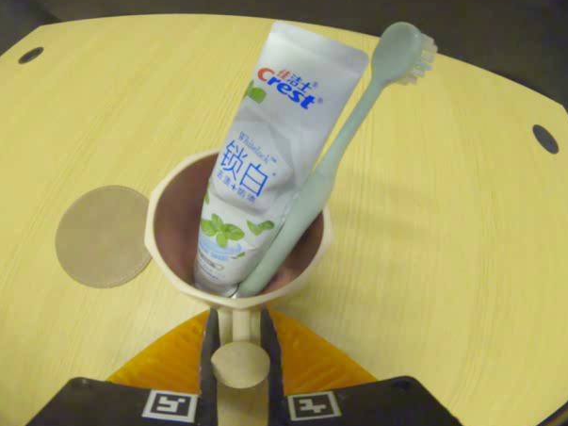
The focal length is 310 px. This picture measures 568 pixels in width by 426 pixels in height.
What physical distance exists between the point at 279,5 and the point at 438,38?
0.24 m

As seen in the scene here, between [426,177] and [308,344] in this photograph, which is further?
[426,177]

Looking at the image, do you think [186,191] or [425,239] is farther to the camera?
[425,239]

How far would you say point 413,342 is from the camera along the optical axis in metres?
0.18

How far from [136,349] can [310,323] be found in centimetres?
11.7

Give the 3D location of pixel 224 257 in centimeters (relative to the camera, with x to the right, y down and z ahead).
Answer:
(-2.5, 2.2, 12.7)

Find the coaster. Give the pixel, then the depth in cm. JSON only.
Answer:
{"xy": [104, 236], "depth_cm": 20.2}

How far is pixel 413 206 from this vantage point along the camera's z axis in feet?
0.77

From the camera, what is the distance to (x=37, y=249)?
0.19 m

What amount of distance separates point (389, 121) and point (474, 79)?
218mm

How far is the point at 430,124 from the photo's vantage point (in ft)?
0.93

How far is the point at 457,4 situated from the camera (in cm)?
26.3

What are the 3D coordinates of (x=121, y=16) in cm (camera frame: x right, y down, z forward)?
(-28.5, -40.2, 38.1)

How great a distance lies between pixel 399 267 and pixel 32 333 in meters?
0.29

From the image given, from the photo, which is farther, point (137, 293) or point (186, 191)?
point (137, 293)

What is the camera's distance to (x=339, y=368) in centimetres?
9.7

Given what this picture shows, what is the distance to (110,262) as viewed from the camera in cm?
19.4

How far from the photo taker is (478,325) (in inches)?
7.42

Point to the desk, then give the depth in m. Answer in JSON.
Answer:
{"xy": [447, 233], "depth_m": 0.225}

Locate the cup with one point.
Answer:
[175, 228]

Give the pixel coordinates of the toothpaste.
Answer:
(267, 153)
